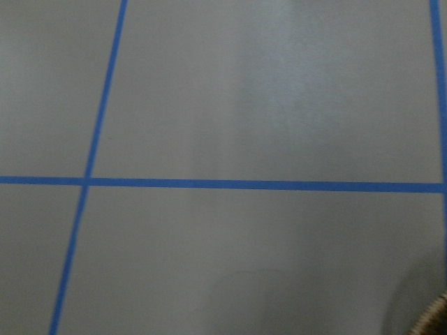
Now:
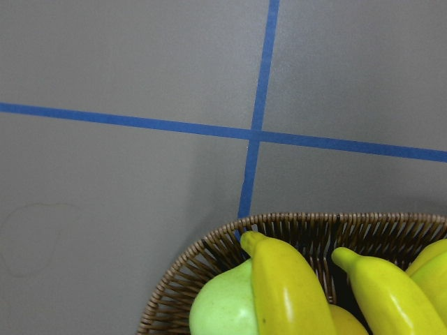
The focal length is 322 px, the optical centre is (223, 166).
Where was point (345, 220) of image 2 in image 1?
out of view
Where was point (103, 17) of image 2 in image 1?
[286, 93]
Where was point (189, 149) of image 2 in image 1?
[407, 209]
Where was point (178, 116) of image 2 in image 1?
[387, 178]
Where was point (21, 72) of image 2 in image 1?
[218, 152]
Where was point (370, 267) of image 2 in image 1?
out of view
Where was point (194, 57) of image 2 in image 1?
[388, 120]
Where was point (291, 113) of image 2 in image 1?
out of view
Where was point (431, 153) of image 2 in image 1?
out of view
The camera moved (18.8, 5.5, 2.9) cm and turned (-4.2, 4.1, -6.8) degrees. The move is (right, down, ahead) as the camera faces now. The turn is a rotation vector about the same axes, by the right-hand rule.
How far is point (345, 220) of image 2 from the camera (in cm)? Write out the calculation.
Same point in image 1: out of view, so can't triangulate
Depth by eye ≈ 23.9 cm
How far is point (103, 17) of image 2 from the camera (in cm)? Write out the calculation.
Same point in image 1: (286, 93)
Lens distortion: small
Corrected for the turn = (286, 93) rotated by (4.2, -4.1, 6.8) degrees = (273, 76)
Disparity in x = 273 − 103 = 170 px
Pixels from centre = 273 − 223 = 50 px
Depth = (focal length × move right − pixels from centre × move ahead) / disparity = (322 × 18.8 − 50 × 2.9) / 170 = (6053.6 − 145) / 170 = 5908.6 / 170 = 34.8 cm
